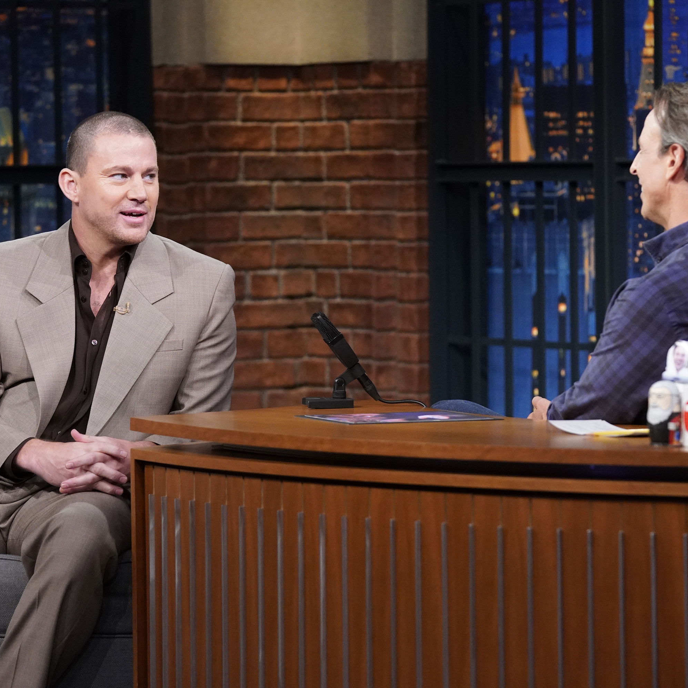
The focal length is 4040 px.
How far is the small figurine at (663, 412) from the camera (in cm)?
674.8
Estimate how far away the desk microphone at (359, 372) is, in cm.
733.9
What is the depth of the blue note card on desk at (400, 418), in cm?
716.7
